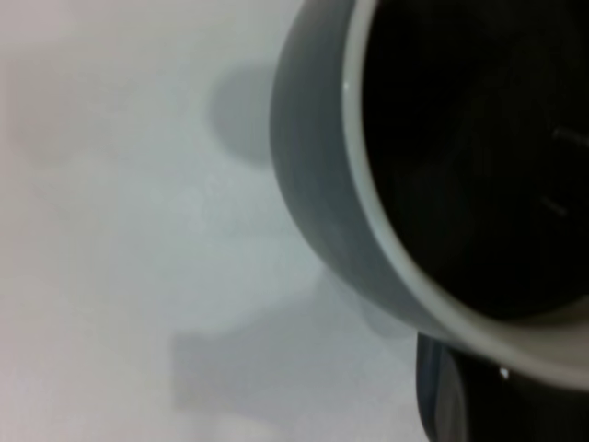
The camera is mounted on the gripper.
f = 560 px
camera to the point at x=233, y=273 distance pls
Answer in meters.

0.242

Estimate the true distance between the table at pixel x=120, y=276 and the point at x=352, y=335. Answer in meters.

0.104

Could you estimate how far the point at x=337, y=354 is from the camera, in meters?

0.252

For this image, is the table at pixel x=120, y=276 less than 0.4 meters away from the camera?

yes

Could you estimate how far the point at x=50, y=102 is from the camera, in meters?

0.225

